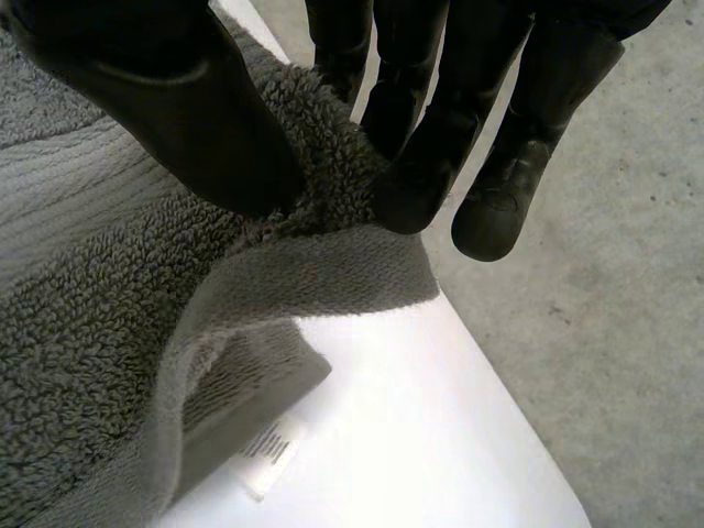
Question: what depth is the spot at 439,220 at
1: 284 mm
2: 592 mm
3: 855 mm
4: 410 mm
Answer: 2: 592 mm

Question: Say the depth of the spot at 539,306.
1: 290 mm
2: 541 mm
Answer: 2: 541 mm

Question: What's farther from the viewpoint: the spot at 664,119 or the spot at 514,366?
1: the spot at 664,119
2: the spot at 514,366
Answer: 2: the spot at 514,366

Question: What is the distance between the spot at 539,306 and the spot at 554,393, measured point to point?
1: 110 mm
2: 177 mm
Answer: 1: 110 mm

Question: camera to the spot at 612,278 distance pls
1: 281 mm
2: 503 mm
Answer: 2: 503 mm

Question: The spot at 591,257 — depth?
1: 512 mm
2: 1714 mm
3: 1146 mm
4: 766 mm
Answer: 1: 512 mm

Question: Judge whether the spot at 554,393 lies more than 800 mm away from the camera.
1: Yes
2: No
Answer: 2: No

